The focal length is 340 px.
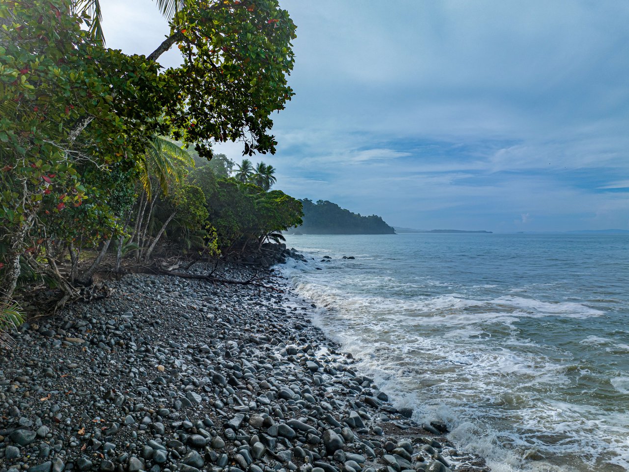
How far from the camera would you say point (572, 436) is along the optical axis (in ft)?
19.7

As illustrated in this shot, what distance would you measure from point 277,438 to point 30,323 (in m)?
6.11

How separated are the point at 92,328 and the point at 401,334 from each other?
9.17m

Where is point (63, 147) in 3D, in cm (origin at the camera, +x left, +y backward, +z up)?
(366, -491, 130)

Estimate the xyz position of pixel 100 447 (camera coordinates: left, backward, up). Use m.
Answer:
(2.63, -4.13, -2.59)

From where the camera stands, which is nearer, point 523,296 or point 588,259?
point 523,296

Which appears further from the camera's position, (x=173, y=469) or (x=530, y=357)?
(x=530, y=357)

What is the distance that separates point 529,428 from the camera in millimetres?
6214

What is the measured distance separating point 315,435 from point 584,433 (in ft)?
16.2

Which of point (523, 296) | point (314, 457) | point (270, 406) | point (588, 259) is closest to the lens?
point (314, 457)

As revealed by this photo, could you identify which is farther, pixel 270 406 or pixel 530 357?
pixel 530 357

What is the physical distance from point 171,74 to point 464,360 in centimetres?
996

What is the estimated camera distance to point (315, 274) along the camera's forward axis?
3027 cm

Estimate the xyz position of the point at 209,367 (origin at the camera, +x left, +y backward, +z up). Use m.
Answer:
(2.24, -7.15, -2.79)

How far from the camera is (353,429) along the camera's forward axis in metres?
5.89

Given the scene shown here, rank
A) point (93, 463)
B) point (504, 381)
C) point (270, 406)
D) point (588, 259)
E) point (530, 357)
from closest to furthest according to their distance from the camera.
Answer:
point (93, 463)
point (270, 406)
point (504, 381)
point (530, 357)
point (588, 259)

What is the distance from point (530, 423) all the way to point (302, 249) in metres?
64.3

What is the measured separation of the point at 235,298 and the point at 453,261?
120 feet

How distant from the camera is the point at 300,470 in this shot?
14.8 ft

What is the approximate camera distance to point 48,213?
18.5ft

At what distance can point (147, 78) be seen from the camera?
16.2 feet

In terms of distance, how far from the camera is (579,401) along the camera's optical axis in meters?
7.35

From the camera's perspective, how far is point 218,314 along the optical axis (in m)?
11.9
